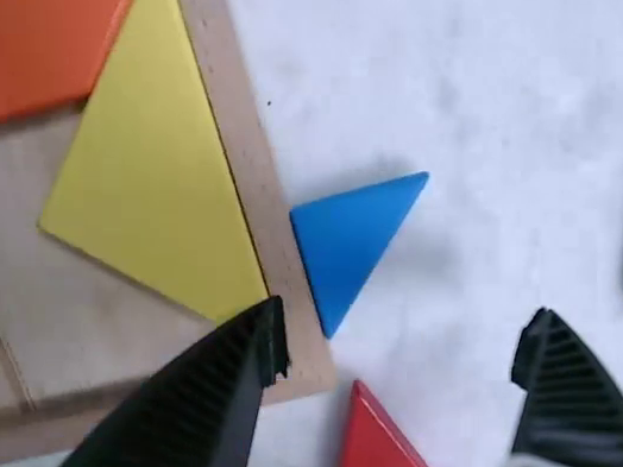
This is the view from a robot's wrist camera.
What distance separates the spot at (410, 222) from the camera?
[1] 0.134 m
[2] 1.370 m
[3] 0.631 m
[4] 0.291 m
1
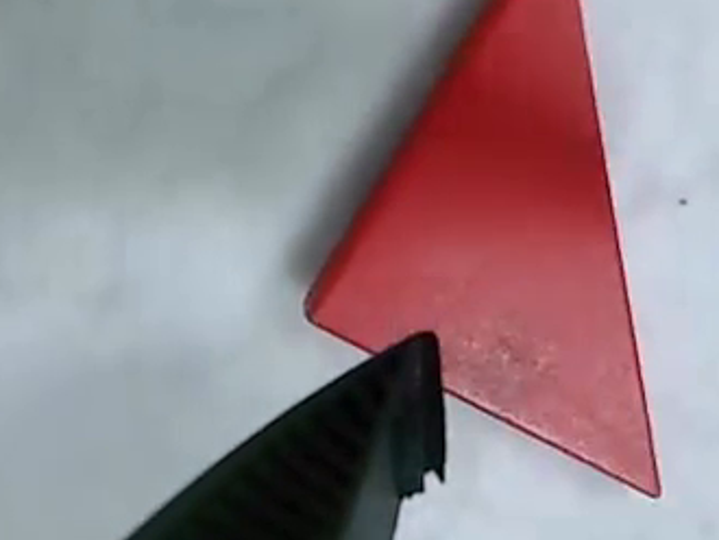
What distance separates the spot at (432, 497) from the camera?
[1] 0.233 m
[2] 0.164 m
2
